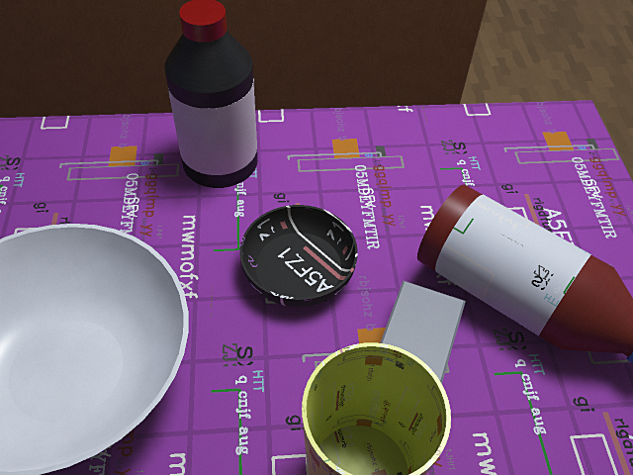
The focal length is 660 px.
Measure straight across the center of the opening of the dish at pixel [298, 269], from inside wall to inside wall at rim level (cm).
7.9
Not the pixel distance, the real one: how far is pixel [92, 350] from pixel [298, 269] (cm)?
14.9
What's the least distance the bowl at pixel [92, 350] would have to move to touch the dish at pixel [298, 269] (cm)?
5.2
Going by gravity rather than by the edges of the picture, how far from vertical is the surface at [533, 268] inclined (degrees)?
59
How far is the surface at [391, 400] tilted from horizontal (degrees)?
87
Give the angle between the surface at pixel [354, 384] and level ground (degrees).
87
